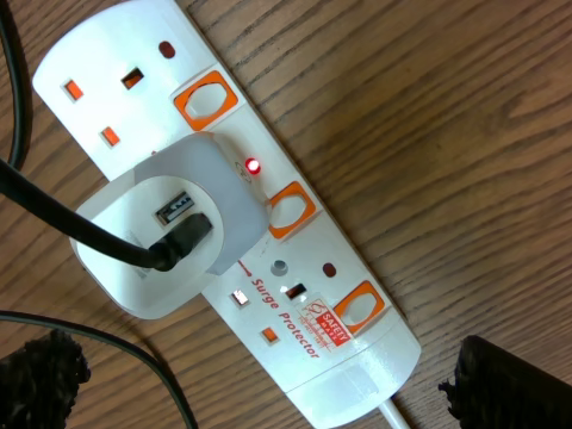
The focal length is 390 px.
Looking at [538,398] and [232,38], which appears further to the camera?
[232,38]

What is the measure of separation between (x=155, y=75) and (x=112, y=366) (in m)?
0.159

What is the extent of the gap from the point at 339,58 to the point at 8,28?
0.474 ft

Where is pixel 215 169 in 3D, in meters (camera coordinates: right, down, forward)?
(-0.022, -0.014, 0.121)

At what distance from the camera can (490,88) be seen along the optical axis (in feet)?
0.549

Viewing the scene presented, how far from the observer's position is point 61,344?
0.279ft

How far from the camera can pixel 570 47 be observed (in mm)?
163

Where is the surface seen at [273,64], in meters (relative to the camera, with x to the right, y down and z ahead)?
(-0.005, -0.065, 0.166)

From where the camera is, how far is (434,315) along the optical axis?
0.197m

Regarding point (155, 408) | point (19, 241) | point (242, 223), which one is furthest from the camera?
point (155, 408)

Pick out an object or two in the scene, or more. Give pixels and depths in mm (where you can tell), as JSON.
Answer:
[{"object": "socket", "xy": [249, 227], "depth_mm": 128}, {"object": "white adapter", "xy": [141, 211], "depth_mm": 123}, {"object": "small red light", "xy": [252, 166]}]

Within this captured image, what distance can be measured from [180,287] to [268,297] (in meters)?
0.048

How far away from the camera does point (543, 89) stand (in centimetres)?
16.7

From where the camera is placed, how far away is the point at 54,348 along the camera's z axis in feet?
0.271

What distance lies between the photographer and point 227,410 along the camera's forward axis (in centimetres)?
21.6

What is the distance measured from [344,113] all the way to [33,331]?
0.657 feet

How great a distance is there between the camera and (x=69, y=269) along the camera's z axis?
7.67 inches

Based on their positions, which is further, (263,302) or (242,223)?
(263,302)
